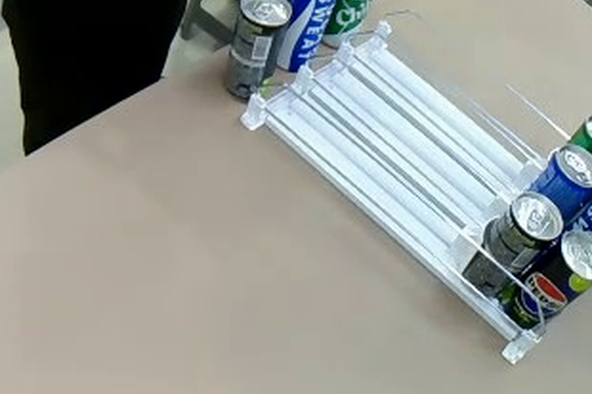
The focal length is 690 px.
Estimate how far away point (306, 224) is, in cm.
67.3
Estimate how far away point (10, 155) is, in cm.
155.5
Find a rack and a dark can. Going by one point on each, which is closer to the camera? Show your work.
Rack: at (430, 165), depth ≈ 76.4 cm
Dark can: at (524, 232), depth ≈ 60.2 cm
Compare the depths: 60.2 < 76.4
Answer: dark can
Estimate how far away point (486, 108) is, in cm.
86.2
